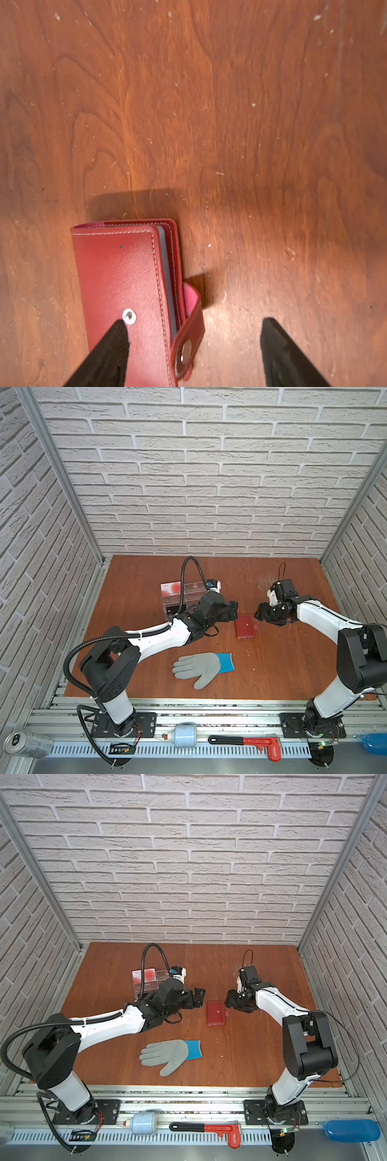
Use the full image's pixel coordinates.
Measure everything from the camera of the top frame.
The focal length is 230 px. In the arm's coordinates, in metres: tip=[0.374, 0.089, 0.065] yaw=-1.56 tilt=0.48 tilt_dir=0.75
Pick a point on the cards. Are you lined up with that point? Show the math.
Cards: at (168, 277)
Where the gripper would land: (220, 274)
Gap right in the picture ~ -0.027 m
Gap up in the picture ~ 0.002 m
Picture right, in the arm's axes = (cos(yaw), sin(yaw)) = (cos(-1.56), sin(-1.56)) = (0.011, -1.000)
Picture up, in the arm's axes = (-sin(yaw), cos(yaw)) = (1.000, 0.011)
Move = gap right * picture right + gap up * picture up = -0.027 * (0.011, -1.000) + 0.002 * (1.000, 0.011) = (0.002, 0.027) m
Goal = tip + move = (0.374, 0.089) + (0.002, 0.027) = (0.376, 0.116) m
Distance to move = sqrt(0.002**2 + 0.027**2) = 0.027 m
Lined up (within 0.02 m)? 0.027 >= 0.02, so no
